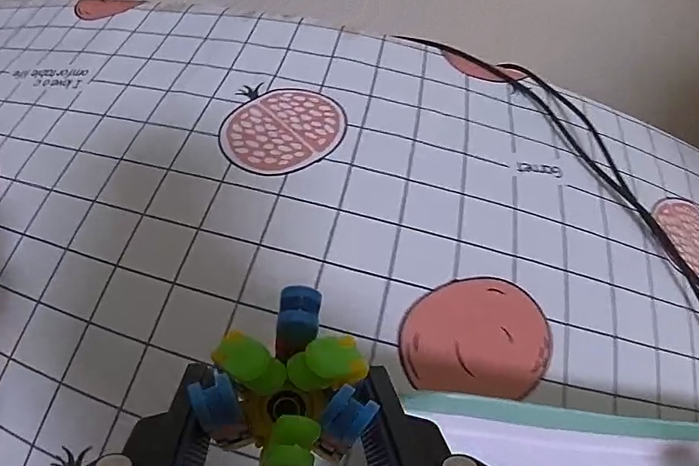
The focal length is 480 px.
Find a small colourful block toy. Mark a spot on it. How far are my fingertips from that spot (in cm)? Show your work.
Where the fingertips would meet: at (284, 384), depth ~ 12.9 cm
Small colourful block toy: at (295, 403), depth ~ 9.0 cm
Ahead = object depth - fingertip depth = 9.0 - 12.9 = -3.9 cm
Right of the fingertips ~ 0.2 cm
Down from the fingertips ~ -0.7 cm
Straight-line distance = sqrt(ahead**2 + right**2 + down**2) = sqrt((-3.9)**2 + 0.2**2 + (-0.7)**2) = 4.0 cm
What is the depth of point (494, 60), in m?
0.347
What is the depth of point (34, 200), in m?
0.223
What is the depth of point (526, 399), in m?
0.169
